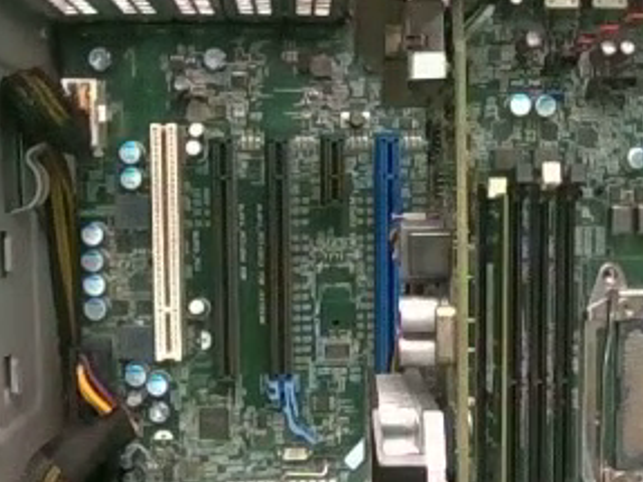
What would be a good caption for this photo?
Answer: A look inside an open computer case, with a circuit board full of slots and small components.
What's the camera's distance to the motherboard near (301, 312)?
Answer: about 0.337 metres
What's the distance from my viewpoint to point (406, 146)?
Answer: about 0.335 metres
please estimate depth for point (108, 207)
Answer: about 0.332 metres
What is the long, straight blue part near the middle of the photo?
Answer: An expansion card slot
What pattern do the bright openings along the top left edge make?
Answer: They form groups of narrow slits lined up side by side.
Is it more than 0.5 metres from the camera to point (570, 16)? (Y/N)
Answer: N
